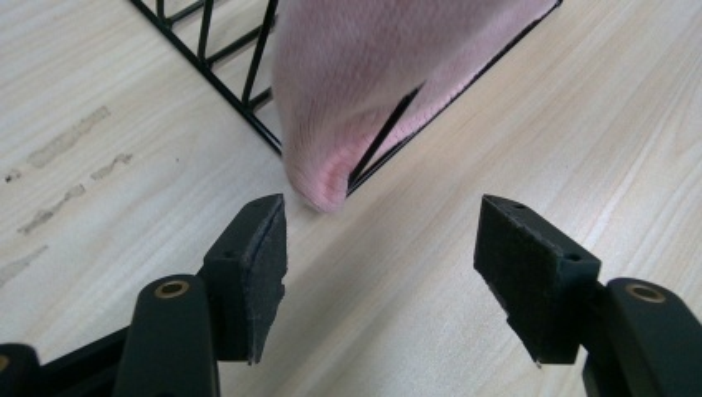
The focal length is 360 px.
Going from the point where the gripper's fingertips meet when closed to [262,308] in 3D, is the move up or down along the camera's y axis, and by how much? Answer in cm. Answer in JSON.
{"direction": "down", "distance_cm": 1.7}

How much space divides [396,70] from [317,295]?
0.10 metres

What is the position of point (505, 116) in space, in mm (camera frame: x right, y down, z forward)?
(82, -44, 191)

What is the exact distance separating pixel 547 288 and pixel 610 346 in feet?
0.05

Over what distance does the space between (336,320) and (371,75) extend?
0.353 feet

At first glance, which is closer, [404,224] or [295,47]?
[295,47]

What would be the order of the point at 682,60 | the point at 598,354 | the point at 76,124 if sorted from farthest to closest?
1. the point at 682,60
2. the point at 76,124
3. the point at 598,354

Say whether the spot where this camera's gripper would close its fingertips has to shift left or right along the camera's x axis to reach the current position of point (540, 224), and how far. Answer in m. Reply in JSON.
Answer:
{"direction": "right", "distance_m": 0.035}

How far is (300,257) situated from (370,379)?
2.28 inches

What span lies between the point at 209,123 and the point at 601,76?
0.717ft

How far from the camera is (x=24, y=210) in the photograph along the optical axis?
0.15 meters

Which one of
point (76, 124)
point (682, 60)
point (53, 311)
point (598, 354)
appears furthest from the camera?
point (682, 60)

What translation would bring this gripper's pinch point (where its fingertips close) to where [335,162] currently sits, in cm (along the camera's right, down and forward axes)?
(-1.6, -2.1, 2.2)

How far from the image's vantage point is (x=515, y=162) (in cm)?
18.3

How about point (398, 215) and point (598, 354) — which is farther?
point (398, 215)

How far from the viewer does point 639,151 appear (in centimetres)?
19.4

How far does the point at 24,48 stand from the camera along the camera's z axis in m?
0.17

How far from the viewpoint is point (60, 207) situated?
0.15 meters

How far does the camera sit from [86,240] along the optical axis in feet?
0.49

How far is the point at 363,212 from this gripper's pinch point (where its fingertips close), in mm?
54

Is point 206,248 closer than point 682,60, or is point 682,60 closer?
point 206,248

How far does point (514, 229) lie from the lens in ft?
0.28

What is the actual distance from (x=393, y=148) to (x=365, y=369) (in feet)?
0.33

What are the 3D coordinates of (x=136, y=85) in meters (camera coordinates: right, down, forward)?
(-0.104, -0.055, 0.173)

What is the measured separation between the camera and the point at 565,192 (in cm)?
18.1

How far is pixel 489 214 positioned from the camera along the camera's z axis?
0.325ft

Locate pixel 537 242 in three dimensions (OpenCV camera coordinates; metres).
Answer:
(0.040, 0.009, 0.077)
